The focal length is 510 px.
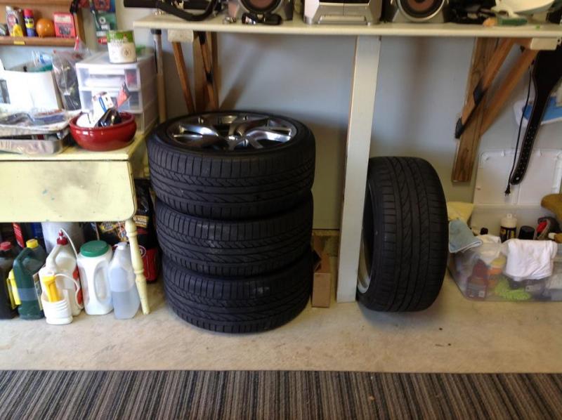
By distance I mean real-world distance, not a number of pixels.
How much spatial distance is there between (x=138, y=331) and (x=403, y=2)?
156cm

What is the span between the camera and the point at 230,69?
227 centimetres

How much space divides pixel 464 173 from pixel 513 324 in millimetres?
751

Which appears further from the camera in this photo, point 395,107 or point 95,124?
point 395,107

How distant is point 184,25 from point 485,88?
128 centimetres

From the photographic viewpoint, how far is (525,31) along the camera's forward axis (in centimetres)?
162

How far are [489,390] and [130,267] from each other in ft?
4.63

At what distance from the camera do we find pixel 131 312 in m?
2.07

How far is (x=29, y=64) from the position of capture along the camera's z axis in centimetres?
212

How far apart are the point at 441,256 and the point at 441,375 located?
426mm

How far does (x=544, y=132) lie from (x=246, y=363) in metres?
1.75

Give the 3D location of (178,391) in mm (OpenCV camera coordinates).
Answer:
(-349, 621, 1727)

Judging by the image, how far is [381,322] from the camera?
2.07 metres

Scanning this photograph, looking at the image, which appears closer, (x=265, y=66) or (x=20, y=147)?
(x=20, y=147)

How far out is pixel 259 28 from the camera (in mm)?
1650

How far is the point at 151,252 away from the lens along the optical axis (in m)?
2.21

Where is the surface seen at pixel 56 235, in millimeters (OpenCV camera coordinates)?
(-937, 107, 2109)

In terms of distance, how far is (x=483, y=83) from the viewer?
215 cm

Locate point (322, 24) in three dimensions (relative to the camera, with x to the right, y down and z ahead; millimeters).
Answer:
(137, -615, 1679)

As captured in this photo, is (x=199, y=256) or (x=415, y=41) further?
(x=415, y=41)

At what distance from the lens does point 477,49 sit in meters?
2.19
